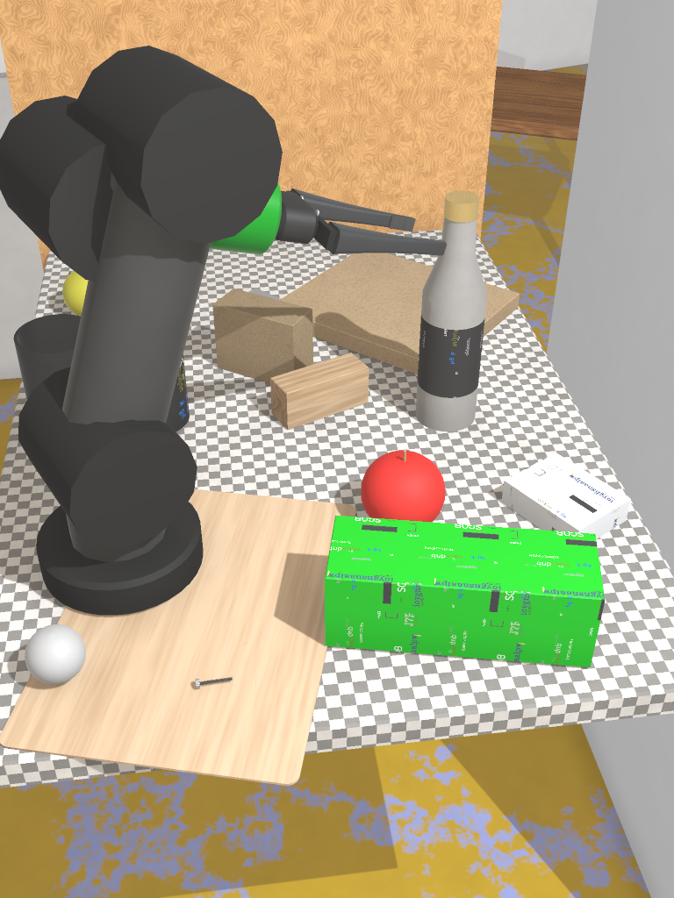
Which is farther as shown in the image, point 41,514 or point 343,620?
point 41,514

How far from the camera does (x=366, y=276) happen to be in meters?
1.23

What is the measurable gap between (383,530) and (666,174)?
584mm

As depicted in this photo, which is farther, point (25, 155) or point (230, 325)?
point (230, 325)

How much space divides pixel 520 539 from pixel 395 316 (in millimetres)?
450

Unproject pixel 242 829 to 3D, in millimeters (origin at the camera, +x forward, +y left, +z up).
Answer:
(1386, 128, -518)

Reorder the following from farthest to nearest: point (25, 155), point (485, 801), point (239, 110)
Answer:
1. point (485, 801)
2. point (25, 155)
3. point (239, 110)

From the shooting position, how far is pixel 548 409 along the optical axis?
1.04 meters

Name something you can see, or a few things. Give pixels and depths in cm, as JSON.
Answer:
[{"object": "bottle", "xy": [452, 323], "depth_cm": 93.3}]

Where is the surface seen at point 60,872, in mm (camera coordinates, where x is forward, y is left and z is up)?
(1335, 363, -555)

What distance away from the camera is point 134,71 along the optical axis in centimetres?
66.0

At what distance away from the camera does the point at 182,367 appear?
38.27 inches

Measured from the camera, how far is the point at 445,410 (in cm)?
99.1

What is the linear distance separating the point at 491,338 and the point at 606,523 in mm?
340

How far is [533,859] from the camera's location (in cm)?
135.0

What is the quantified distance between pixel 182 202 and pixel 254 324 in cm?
39.4

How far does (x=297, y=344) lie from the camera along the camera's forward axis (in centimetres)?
103.9

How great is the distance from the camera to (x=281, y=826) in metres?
1.39
